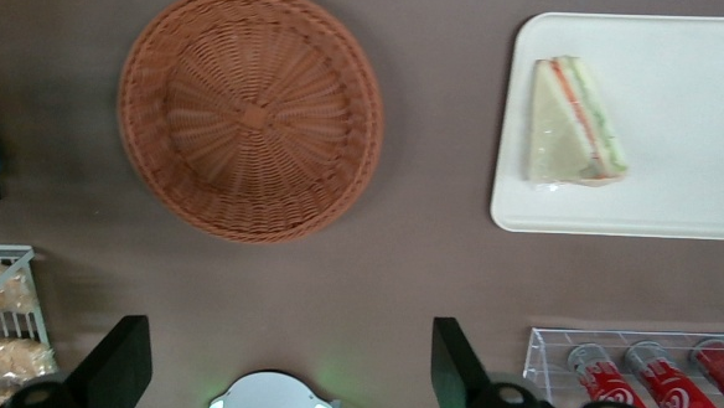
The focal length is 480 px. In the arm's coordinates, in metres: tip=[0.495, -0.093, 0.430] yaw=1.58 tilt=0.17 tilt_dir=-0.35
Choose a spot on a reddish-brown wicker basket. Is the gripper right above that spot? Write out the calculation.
Reddish-brown wicker basket: pixel (251, 104)
Where the gripper would land: (339, 100)
Error right in the image ≈ -0.103 m
Error up in the image ≈ -0.006 m
Image right, in the arm's axes = (cos(yaw), sin(yaw)) = (cos(1.58), sin(1.58)) = (-0.009, 1.000)
Image up, in the arm's axes = (-sin(yaw), cos(yaw)) = (-1.000, -0.009)
Move = error right × image right + error up × image up = -0.103 × (-0.009, 1.000) + (-0.006) × (-1.000, -0.009) = (0.007, -0.103) m
New position = tip + move = (0.495, -0.093) + (0.007, -0.103) = (0.502, -0.196) m
Length of the move = √(0.007² + (-0.103)²) = 0.103 m
Lined up (within 0.02 m)? 0.103 ≥ 0.02, so no
